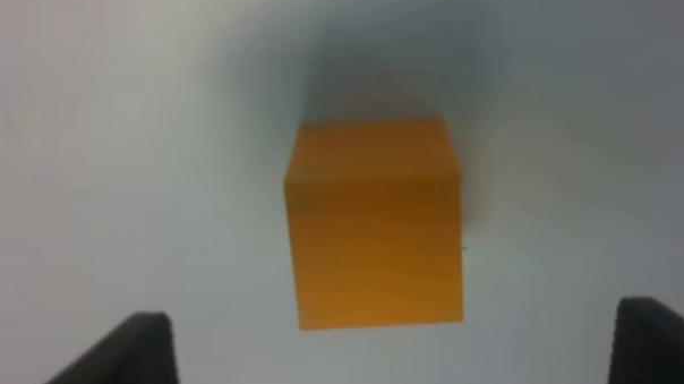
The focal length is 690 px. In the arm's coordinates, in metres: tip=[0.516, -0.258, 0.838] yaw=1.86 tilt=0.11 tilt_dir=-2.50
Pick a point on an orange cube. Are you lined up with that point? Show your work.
Orange cube: at (370, 188)
Going straight down, the gripper lands at: (376, 243)
Gap right in the picture ≈ -0.002 m
Gap up in the picture ≈ 0.014 m
Picture right, in the arm's axes = (cos(yaw), sin(yaw)) = (cos(1.86), sin(1.86)) = (-0.285, 0.958)
Picture up, in the arm's axes = (-sin(yaw), cos(yaw)) = (-0.958, -0.285)
Move = gap right · picture right + gap up · picture up = -0.002 · (-0.285, 0.958) + 0.014 · (-0.958, -0.285) = (-0.013, -0.006) m
New position = tip + move = (0.516, -0.258) + (-0.013, -0.006) = (0.503, -0.264) m
Length of the move = √((-0.013)² + (-0.006)²) = 0.014 m
Lined up (within 0.02 m)? 0.014 < 0.02, so yes
